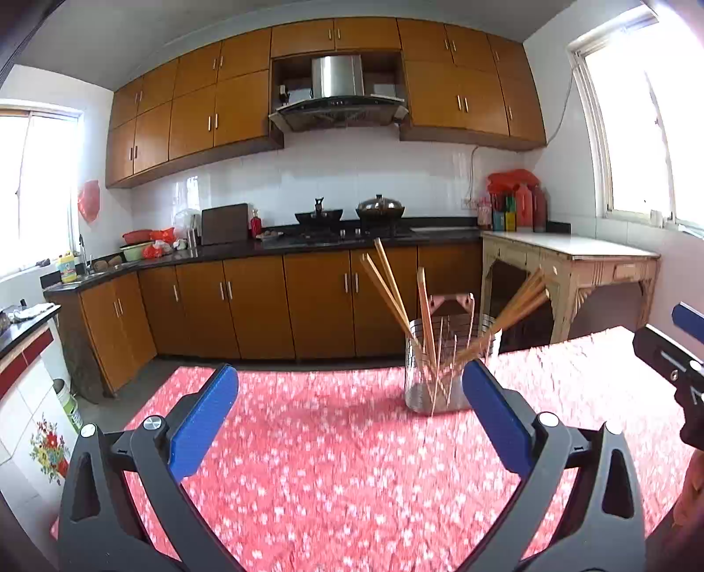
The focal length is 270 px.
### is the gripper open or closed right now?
the gripper is open, with a wide gap between its fingers.

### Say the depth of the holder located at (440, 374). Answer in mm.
~385 millimetres.

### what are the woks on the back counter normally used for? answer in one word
cooking

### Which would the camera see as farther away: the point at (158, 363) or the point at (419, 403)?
The point at (158, 363).

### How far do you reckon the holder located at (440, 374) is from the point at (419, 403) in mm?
~55 millimetres.

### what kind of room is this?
a home kitchen

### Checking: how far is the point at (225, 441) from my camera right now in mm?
~322 millimetres.

